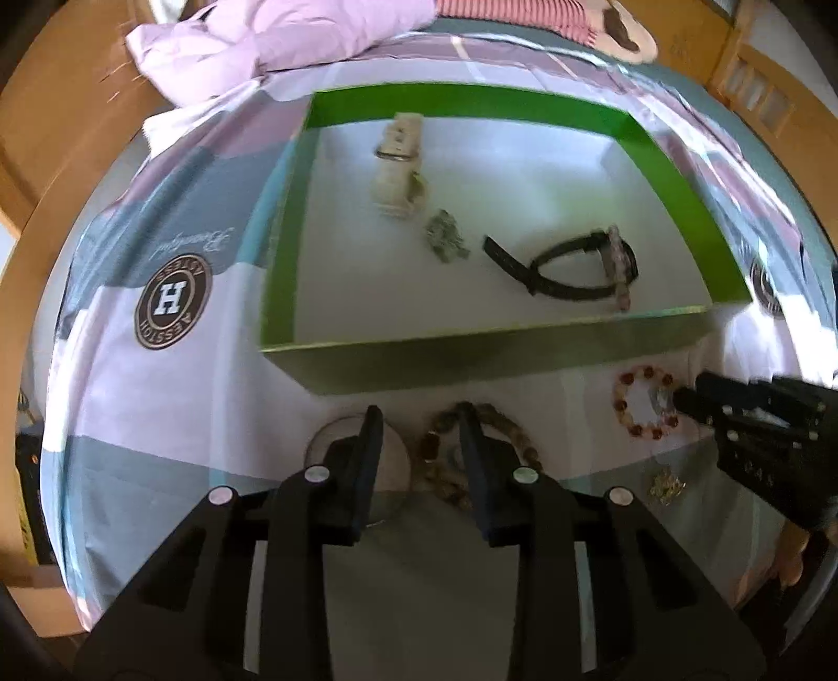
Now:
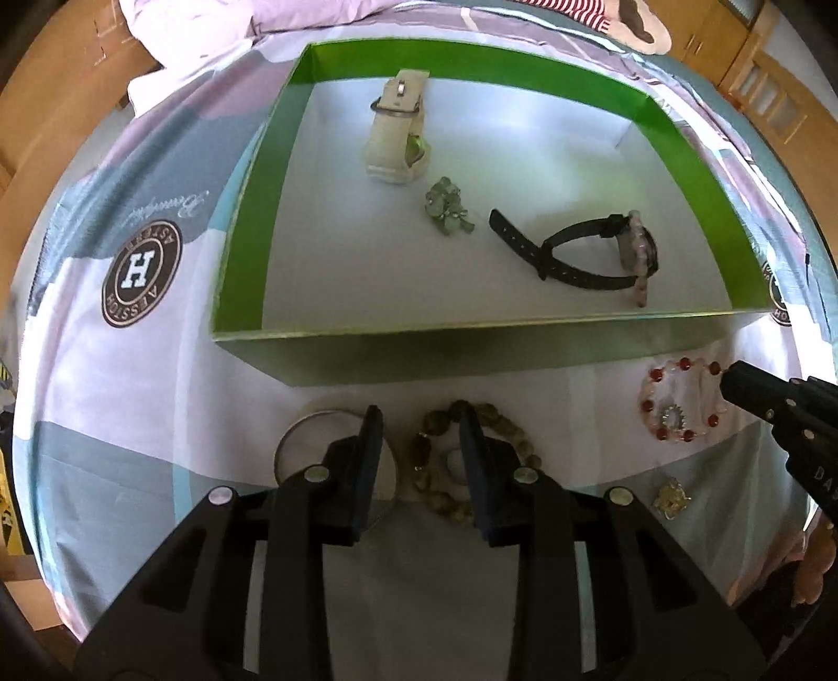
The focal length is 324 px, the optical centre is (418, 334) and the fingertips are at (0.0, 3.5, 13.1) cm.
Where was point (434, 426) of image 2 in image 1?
[441, 425]
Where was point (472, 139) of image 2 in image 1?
[465, 169]
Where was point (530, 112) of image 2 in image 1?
[518, 140]
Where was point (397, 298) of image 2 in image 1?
[406, 317]
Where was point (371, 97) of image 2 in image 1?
[373, 139]
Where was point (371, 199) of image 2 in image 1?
[379, 232]
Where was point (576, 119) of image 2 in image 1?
[561, 142]
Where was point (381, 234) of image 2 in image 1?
[389, 263]
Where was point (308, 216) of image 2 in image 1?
[326, 247]
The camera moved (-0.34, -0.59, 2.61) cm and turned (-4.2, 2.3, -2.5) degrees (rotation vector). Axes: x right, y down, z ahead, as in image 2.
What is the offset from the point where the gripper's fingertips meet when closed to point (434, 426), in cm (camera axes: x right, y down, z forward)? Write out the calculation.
Same point in image 1: (441, 425)
Lens distortion: small
Without the rotation = (441, 425) rotated by (4.2, -2.3, 2.5) degrees = (424, 400)
Parallax in y = 400 - 426 = -26 px
Pixels from centre = 400 - 334 = 66 px
Depth = (focal length * move down - pixels from centre * move ahead) / parallax = (324 * (-0.59) - 66 * 2.61) / (-26) = (-191.16 - 172.26) / (-26) = -363.42 / (-26) = 14.0 cm
Right of the camera = (x - centre x) * depth / focal length = (434 - 418) * 14.0 / 324 = 0.7 cm
Down from the camera = (y - centre y) * depth / focal length = (426 - 334) * 14.0 / 324 = 4.0 cm
From the fingertips = (right, down, depth) - fingertips = (0.7, 4.0, 14.0) - (0.0, 3.5, 13.1) = (0.7, 0.5, 0.9) cm
Would closing now pinch that exact spot? maybe
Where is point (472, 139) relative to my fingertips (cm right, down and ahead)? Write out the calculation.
Same point in image 1: (465, 169)
Lens distortion: too large to triangulate
Depth by eye ~ 20.4 cm
Right of the camera ~ 3.9 cm
Down from the camera ~ -14.3 cm
From the fingertips = (right, down, depth) - fingertips = (3.9, -14.3, 20.4) - (0.0, 3.5, 13.1) = (3.9, -17.8, 7.3) cm
Would closing now pinch that exact spot? no
